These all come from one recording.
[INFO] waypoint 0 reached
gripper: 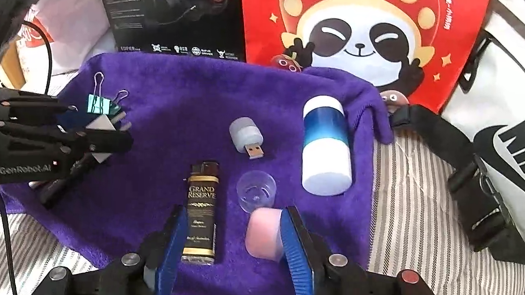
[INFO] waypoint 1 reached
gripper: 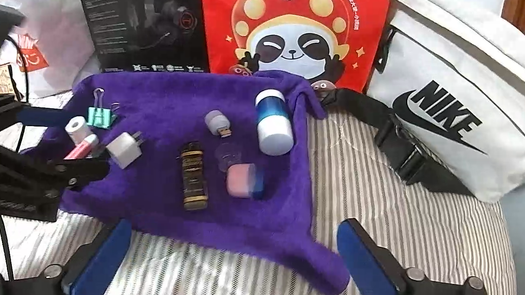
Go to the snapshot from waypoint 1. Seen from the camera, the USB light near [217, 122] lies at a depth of 278 mm.
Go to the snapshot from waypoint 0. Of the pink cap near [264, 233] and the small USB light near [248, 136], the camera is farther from the small USB light.
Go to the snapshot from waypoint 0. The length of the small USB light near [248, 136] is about 35 mm.
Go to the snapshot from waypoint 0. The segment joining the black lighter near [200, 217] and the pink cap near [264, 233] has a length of 45 mm.
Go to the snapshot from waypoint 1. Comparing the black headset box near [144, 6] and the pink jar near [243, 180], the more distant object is the black headset box.
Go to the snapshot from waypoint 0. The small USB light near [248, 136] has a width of 23 mm.
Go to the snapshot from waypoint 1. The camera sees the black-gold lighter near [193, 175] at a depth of 244 mm.
